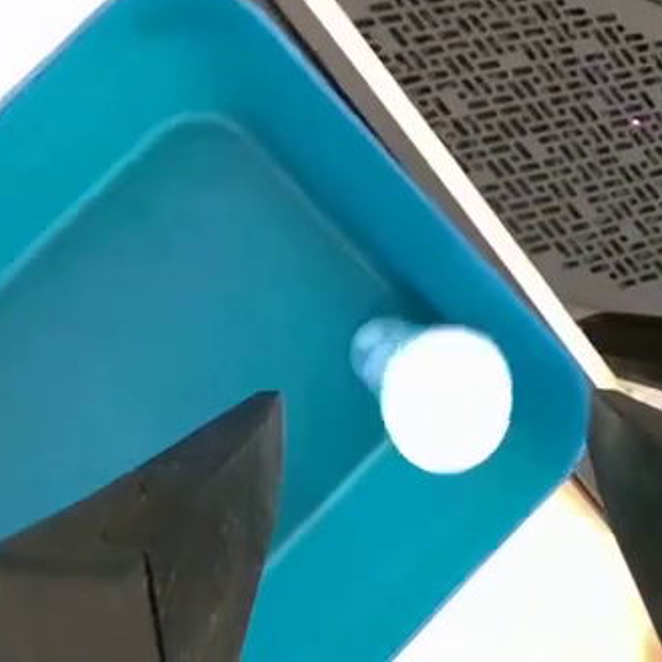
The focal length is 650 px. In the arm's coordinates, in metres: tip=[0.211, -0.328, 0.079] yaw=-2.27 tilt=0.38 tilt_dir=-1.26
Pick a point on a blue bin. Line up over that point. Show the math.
Blue bin: at (129, 268)
Going straight down, the gripper lands at: (402, 392)
Gap right in the image: about -0.060 m
Gap up in the image: about 0.026 m
Image right, in the arm's axes = (cos(yaw), sin(yaw)) = (cos(-2.27), sin(-2.27)) = (-0.644, -0.765)
Image up, in the arm's axes = (-sin(yaw), cos(yaw)) = (0.765, -0.644)
Move = gap right * image right + gap up * image up = -0.060 * (-0.644, -0.765) + 0.026 * (0.765, -0.644) = (0.059, 0.029) m
Goal = tip + move = (0.211, -0.328) + (0.059, 0.029) = (0.270, -0.299) m
Distance to move = sqrt(0.059^2 + 0.029^2) = 0.066 m
Lined up already (within 0.02 m)? 0.066 >= 0.02, so no
